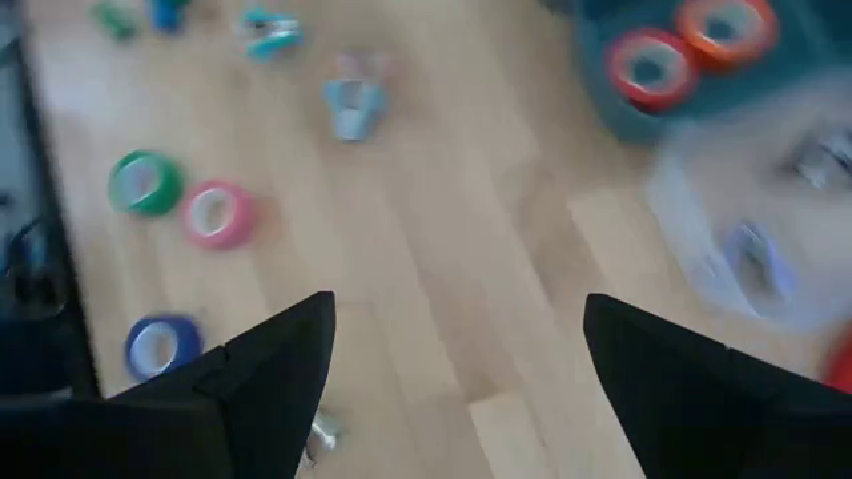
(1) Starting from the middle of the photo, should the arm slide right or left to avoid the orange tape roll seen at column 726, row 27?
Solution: left
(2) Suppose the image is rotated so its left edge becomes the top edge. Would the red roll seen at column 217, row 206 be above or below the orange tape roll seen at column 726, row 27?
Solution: above
